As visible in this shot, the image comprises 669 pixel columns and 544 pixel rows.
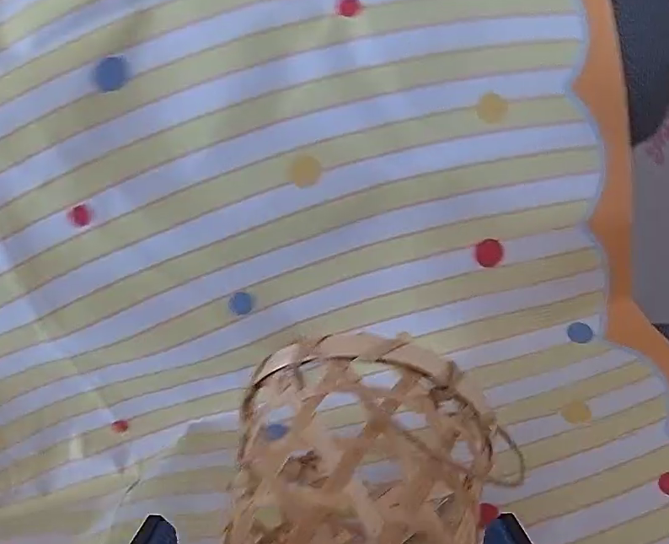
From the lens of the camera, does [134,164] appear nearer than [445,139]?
Yes

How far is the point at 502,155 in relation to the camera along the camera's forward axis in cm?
23.1

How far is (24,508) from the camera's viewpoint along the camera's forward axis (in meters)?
0.24

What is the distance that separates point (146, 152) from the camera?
0.20 metres

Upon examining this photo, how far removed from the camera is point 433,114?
0.22 metres

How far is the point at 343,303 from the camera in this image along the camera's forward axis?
9.84 inches

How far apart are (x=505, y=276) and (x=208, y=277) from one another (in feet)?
0.47

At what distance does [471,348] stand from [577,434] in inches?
2.94

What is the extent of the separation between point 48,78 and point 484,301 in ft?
0.75

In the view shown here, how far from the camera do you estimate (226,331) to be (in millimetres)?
240

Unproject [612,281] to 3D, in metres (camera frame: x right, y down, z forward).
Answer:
(0.153, -0.002, 0.260)

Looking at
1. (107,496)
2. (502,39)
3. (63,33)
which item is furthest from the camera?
(107,496)

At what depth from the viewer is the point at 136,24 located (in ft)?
0.61

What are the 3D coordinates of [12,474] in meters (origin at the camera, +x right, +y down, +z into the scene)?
(-0.191, 0.108, 0.245)

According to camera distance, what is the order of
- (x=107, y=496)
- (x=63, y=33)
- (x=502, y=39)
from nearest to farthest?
(x=63, y=33) → (x=502, y=39) → (x=107, y=496)

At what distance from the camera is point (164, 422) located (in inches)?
10.03

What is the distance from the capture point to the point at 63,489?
0.25 meters

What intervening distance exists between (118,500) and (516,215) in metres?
0.24

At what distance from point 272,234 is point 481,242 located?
10.0 centimetres

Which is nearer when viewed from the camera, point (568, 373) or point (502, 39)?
point (502, 39)

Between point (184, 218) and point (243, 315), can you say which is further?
point (243, 315)

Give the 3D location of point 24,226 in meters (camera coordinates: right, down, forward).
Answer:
(-0.130, -0.026, 0.193)

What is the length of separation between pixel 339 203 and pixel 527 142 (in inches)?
3.68
